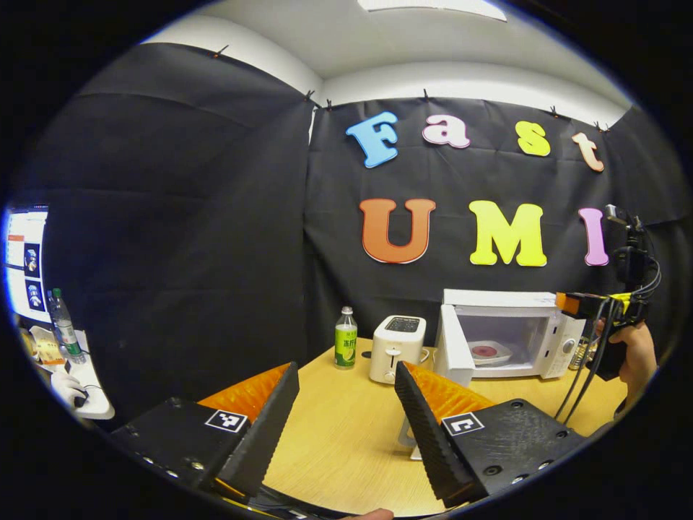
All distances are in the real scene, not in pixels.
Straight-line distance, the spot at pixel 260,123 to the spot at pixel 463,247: 37.9 inches.
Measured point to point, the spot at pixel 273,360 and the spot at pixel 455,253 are 33.6 inches apart.
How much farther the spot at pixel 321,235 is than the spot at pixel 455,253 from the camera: 6.4 inches.
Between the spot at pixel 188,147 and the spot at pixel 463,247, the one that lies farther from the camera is the spot at pixel 463,247.
